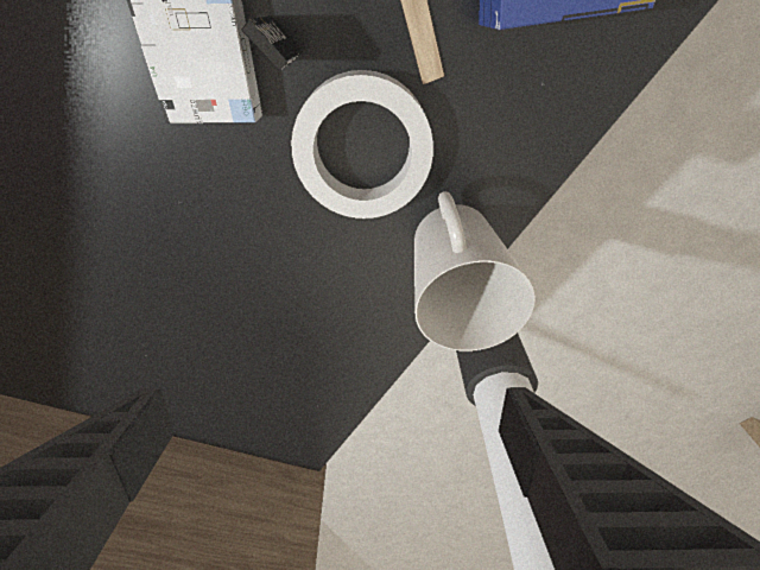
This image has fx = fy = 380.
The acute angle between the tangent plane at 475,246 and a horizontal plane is 86 degrees.
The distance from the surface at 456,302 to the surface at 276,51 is 23.8 cm.
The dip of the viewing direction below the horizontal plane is 53 degrees.
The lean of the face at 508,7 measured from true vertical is 89 degrees.
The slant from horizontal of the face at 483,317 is 86 degrees.
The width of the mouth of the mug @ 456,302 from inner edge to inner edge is 8.5 cm.
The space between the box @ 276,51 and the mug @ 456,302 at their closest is 13.4 cm.
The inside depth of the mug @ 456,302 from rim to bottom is 10.2 cm.
